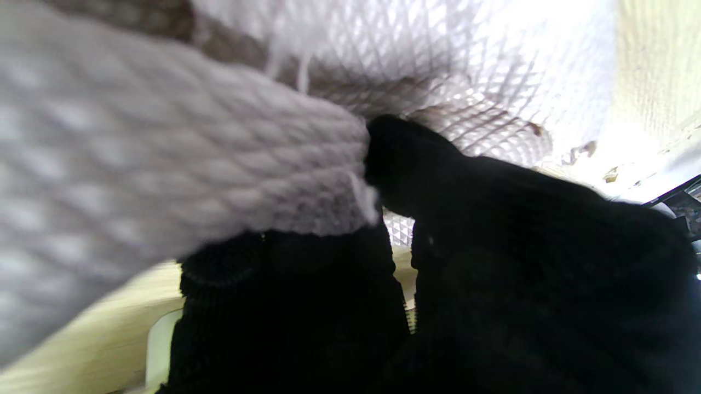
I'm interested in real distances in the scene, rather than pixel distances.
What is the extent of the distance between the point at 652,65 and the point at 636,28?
4.7 cm

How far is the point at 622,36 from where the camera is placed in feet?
0.34

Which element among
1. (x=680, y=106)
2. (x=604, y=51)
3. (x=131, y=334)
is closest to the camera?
(x=604, y=51)

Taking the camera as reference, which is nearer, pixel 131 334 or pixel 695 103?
pixel 131 334

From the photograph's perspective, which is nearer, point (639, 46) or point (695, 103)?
point (639, 46)

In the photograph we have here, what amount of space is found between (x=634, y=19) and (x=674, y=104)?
0.16m

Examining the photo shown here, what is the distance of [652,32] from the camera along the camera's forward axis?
10.9 centimetres

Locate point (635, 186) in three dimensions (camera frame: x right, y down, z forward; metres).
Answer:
(0.431, -0.012, 0.452)

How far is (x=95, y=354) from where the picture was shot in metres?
0.16

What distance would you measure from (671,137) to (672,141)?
0.02m

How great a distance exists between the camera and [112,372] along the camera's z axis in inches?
7.77

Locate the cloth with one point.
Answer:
[165,164]

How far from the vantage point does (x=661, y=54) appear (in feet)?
0.42

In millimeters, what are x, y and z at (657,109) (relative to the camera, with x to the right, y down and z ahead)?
(197, -56, 190)

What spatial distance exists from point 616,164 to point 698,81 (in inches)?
4.44

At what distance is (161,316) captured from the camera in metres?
0.15

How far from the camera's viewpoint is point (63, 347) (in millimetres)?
138

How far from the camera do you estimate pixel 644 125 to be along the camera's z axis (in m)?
0.21
